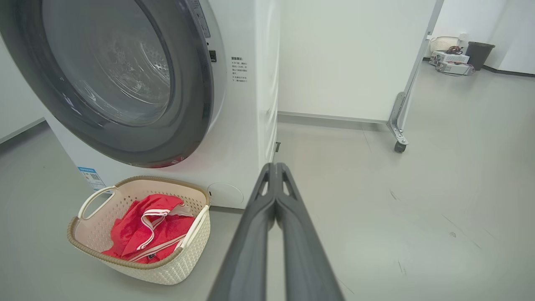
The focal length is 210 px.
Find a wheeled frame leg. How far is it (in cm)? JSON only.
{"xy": [402, 143], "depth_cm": 85.2}
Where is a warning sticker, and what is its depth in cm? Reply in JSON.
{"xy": [90, 174], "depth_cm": 58.7}
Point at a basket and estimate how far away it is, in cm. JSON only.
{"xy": [88, 232], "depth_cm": 43.5}
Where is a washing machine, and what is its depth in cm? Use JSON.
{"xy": [149, 72], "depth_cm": 42.2}
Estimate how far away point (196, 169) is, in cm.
51.0
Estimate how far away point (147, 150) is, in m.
0.44
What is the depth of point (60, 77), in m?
0.41
